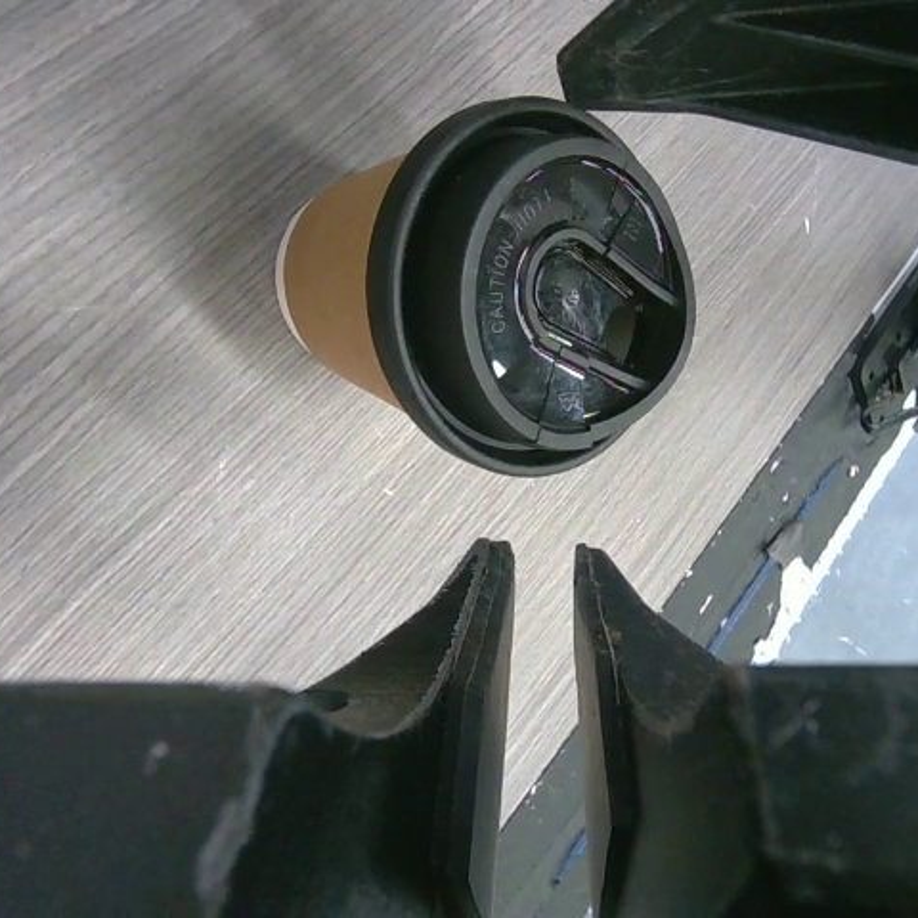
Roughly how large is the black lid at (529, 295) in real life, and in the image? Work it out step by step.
Actual span ≈ 8.0 cm
Endpoints: (413, 152), (631, 421)
Apparent span = √((631 − 413)² + (421 − 152)²) = 346 px
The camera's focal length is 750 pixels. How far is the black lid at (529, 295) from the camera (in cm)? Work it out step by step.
Depth = focal length × actual span ÷ apparent span = 750 × 8.0 ÷ 346 = 17.3 cm
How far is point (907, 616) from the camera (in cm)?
65.0
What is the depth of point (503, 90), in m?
0.27
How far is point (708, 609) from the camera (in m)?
0.43
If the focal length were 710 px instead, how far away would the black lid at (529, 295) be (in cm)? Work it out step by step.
Depth = focal length × actual span ÷ apparent span = 710 × 8.0 ÷ 346 = 16.4 cm
